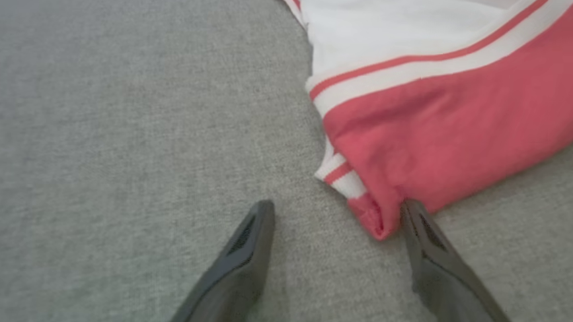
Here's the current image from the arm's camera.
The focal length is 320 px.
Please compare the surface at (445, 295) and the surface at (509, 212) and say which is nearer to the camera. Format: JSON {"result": "surface at (445, 295)"}
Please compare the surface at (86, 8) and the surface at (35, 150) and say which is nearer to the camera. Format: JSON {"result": "surface at (35, 150)"}
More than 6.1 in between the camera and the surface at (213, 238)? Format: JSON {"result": false}
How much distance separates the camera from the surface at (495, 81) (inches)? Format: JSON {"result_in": 4.5}
